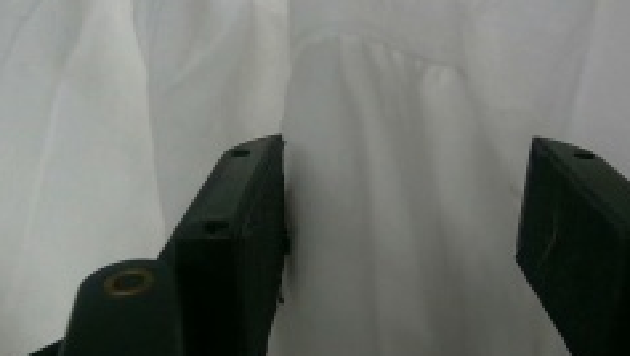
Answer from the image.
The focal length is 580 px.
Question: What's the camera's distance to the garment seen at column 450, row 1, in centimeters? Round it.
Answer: 17

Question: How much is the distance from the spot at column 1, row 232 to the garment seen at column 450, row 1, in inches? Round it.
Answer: 6

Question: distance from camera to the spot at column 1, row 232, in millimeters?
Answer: 158

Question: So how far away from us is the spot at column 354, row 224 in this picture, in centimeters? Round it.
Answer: 13

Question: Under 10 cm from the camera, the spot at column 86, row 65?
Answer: No

